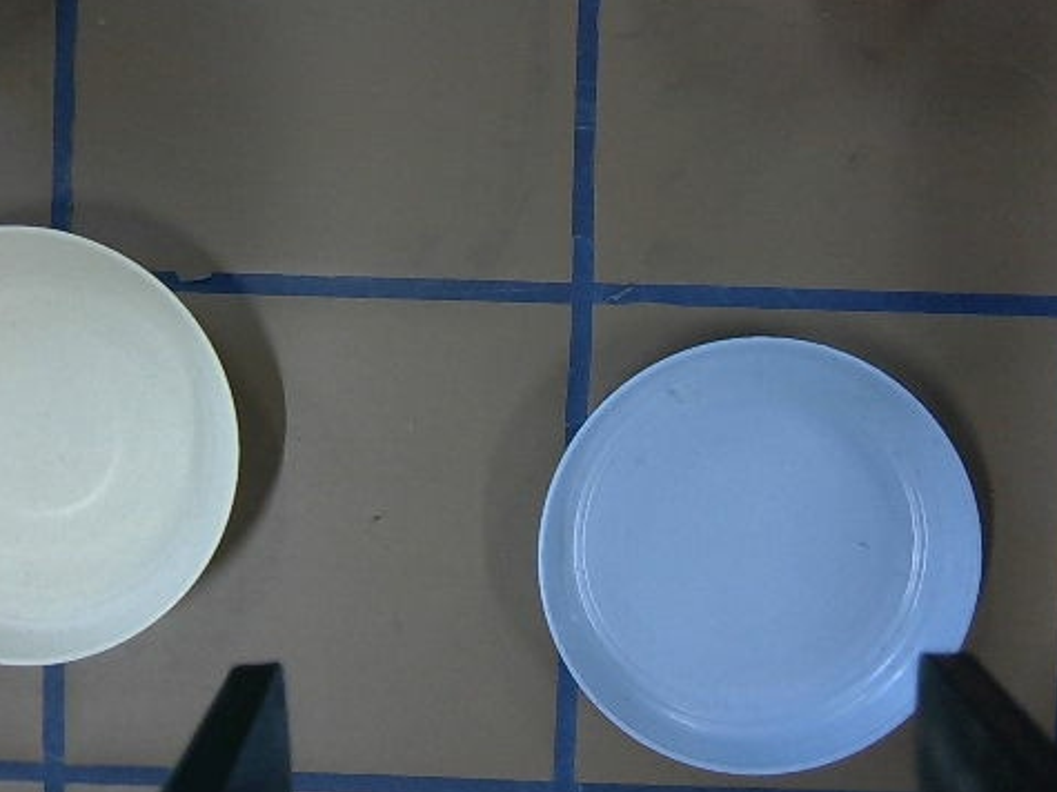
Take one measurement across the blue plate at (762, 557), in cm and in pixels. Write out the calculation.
Actual size: about 20.4 cm
Opposite edges: (624, 733), (891, 377)
Apparent size = sqrt((891 - 624)^2 + (733 - 377)^2) = 445 px
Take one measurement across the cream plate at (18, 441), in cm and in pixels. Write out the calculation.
Actual size: about 20.3 cm
Opposite edges: (21, 228), (21, 666)
Apparent size = 666 - 228 = 438 px
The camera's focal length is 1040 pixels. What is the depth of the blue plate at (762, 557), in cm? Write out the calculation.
Distance from the camera = focal length * actual size / apparent size = 1040 * 20.4 / 445 = 47.7 cm
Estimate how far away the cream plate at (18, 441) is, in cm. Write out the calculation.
Distance from the camera = focal length * actual size / apparent size = 1040 * 20.3 / 438 = 48.2 cm
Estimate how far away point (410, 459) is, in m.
0.49
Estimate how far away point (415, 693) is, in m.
0.50
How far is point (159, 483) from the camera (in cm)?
49.1
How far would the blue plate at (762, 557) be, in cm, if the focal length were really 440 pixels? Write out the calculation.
Distance from the camera = focal length * actual size / apparent size = 440 * 20.4 / 445 = 20.2 cm
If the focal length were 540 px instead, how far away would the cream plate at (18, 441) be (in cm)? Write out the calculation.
Distance from the camera = focal length * actual size / apparent size = 540 * 20.3 / 438 = 25.0 cm
